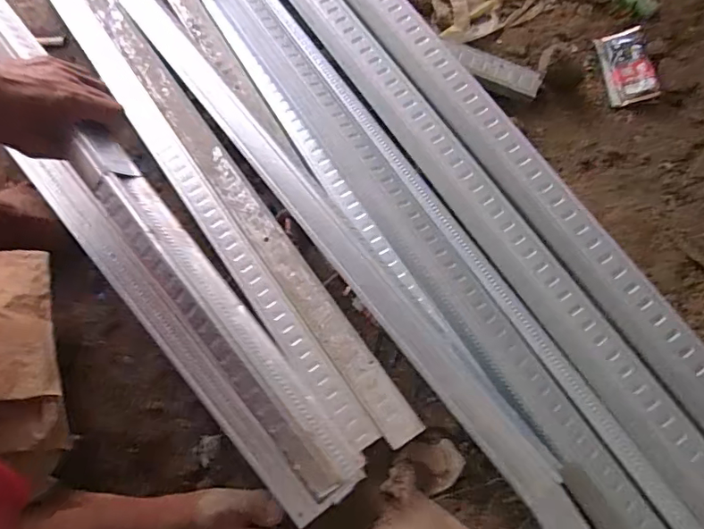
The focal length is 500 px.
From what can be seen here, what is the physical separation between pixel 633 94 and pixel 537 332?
1.126ft

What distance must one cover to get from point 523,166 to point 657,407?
226mm

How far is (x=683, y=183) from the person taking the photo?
56.9 centimetres

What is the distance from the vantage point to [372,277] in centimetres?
48.4

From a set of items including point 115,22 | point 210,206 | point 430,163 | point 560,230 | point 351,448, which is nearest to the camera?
point 351,448

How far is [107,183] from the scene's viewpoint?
422 mm

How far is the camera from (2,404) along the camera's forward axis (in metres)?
0.411

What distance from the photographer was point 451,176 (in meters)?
0.482

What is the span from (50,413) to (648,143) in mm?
678

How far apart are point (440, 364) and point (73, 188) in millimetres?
414

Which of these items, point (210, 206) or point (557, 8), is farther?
point (557, 8)

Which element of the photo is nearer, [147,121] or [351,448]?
[351,448]

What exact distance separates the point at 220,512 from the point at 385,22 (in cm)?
49.0

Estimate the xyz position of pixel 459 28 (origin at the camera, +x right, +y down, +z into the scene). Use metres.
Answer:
(0.136, -0.299, 0.638)

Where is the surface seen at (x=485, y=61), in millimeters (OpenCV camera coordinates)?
(161, -245, 606)

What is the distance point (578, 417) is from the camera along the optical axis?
0.435 metres

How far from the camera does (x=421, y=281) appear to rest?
0.501 metres

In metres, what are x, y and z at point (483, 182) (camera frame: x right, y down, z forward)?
(0.122, -0.076, 0.466)

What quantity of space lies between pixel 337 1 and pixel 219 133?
0.191 m

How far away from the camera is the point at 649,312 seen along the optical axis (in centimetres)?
40.8

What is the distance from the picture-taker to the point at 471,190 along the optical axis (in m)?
0.471

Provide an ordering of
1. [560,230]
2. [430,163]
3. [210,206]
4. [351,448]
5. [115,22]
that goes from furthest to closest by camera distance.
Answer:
[115,22] > [210,206] > [430,163] > [560,230] > [351,448]

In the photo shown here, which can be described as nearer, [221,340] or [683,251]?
[221,340]
